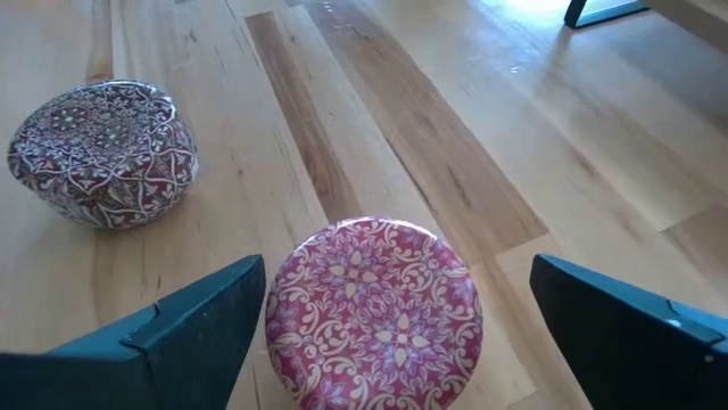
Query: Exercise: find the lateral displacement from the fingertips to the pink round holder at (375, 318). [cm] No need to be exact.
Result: Left by 1 cm.
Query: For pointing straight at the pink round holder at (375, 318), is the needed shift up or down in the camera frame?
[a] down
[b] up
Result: a
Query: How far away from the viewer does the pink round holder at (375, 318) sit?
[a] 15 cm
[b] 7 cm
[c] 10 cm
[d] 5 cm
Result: c
